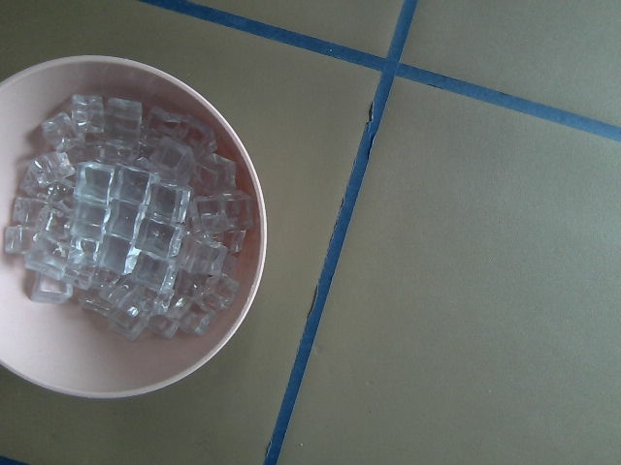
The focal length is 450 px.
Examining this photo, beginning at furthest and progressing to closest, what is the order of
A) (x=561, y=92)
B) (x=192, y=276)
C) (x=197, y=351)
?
(x=561, y=92) → (x=192, y=276) → (x=197, y=351)

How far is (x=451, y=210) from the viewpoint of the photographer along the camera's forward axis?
351 mm

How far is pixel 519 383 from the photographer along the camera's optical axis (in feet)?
1.18

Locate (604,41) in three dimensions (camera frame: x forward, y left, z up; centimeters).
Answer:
(33.8, -22.1, 14.4)

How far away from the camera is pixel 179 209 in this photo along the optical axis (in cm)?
30.2

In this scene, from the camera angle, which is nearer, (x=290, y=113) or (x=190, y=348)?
(x=190, y=348)

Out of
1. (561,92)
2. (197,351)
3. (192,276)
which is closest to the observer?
(197,351)

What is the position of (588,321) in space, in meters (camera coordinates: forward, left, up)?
(0.355, -0.219, -0.072)

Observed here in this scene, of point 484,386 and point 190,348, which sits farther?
point 484,386

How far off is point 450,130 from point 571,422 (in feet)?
0.84

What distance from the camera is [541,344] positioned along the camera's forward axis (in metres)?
0.36

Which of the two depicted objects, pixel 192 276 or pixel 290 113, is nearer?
pixel 192 276

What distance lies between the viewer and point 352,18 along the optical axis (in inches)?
13.46

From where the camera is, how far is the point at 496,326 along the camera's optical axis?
14.05 inches

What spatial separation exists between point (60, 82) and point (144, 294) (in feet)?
0.47

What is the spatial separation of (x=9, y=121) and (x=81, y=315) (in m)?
0.14

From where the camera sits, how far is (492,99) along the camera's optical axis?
34.3 centimetres

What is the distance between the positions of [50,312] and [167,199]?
12.0 centimetres

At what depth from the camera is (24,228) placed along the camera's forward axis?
31.4cm

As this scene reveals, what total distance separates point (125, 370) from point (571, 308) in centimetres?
33.4

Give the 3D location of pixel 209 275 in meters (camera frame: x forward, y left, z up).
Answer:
(0.309, 0.071, -0.031)

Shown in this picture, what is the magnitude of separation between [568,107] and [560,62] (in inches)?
1.35

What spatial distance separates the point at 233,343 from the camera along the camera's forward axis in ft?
1.19
